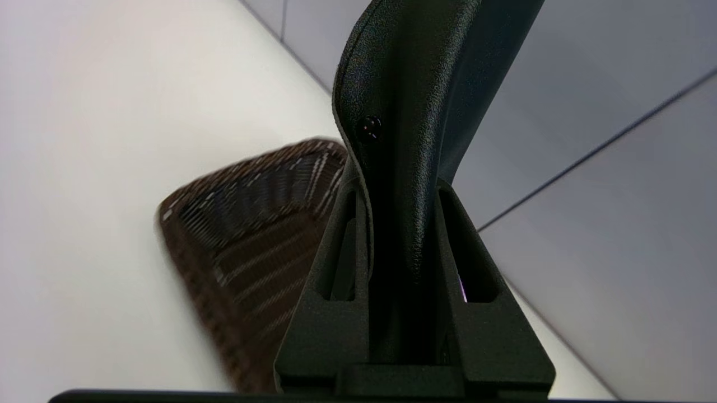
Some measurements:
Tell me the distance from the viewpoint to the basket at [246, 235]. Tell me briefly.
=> The distance from the camera to the basket at [246, 235] is 449mm.
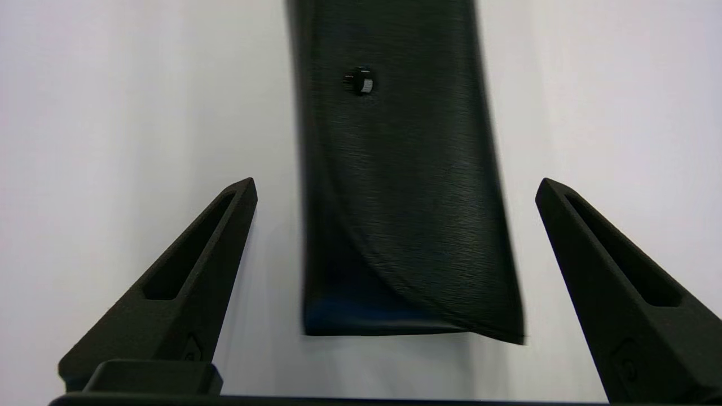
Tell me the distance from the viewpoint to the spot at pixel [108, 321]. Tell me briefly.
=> The distance from the camera to the spot at pixel [108, 321] is 71mm.
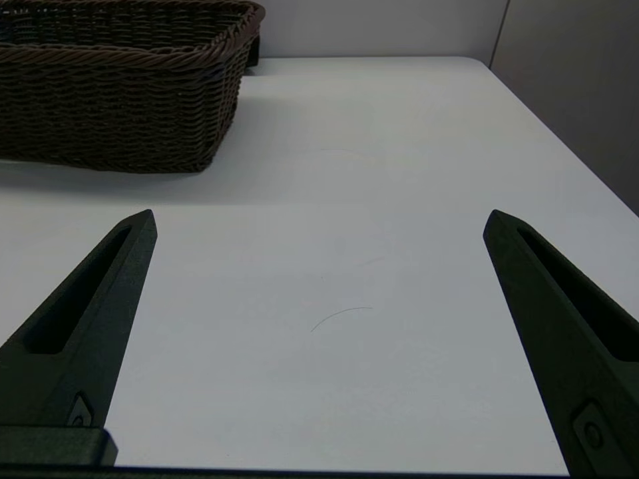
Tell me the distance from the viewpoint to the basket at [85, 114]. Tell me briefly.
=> The distance from the camera to the basket at [85, 114] is 335mm.
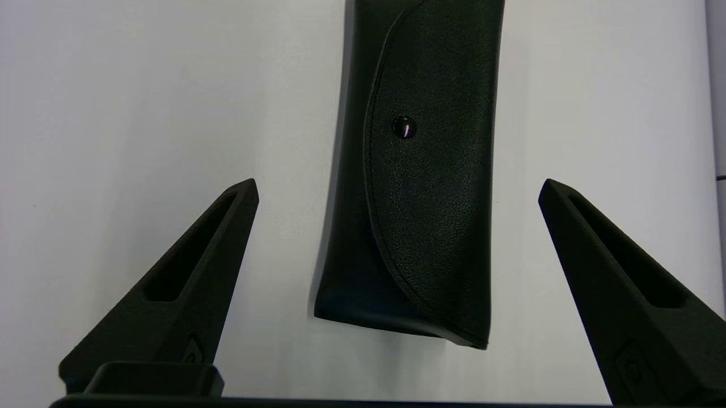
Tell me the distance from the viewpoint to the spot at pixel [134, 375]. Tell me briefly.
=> The distance from the camera to the spot at pixel [134, 375] is 61mm.
